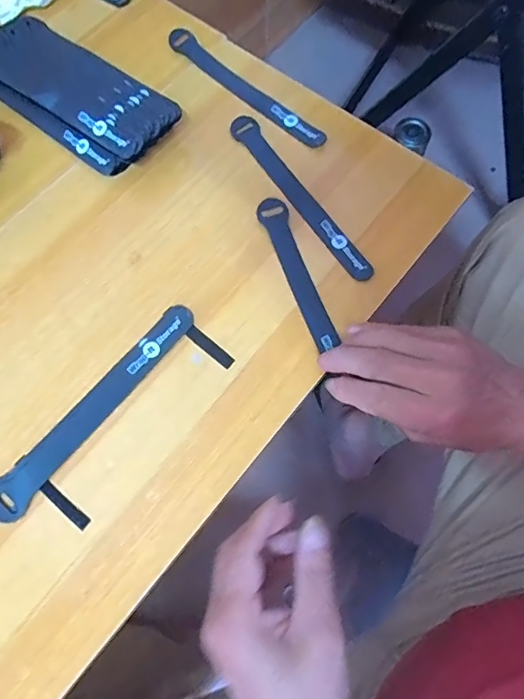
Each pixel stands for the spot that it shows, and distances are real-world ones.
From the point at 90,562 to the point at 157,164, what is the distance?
1.106 feet

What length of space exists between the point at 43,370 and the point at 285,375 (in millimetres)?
189

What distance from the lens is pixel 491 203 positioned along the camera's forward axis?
109.8 centimetres

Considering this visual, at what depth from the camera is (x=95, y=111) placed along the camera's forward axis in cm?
43.4

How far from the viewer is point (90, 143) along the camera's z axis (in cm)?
43.9

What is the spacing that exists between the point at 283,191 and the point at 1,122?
27.6cm

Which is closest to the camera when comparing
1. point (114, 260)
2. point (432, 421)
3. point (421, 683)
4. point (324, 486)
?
point (432, 421)

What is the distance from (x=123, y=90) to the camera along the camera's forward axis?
44.1cm

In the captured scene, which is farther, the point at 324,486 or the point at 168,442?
the point at 324,486

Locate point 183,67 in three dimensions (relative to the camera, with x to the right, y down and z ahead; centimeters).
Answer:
(-7.8, -28.1, 48.9)

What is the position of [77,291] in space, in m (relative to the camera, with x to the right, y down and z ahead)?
(-0.152, -0.048, 0.405)

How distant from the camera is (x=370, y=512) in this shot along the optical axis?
0.786 meters

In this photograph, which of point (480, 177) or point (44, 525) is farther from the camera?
point (480, 177)

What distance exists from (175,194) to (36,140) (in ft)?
0.475

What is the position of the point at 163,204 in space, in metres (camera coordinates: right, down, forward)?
(-0.087, -0.128, 0.433)

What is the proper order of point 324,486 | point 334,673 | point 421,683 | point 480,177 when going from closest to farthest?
point 334,673 → point 421,683 → point 324,486 → point 480,177

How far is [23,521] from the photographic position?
13.60 inches

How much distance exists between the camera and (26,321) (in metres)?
0.398

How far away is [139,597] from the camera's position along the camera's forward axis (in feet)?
1.097

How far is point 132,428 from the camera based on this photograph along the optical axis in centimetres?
36.6

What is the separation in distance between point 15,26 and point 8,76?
0.058m

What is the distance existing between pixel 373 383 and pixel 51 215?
1.041 feet

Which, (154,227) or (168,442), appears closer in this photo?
(168,442)
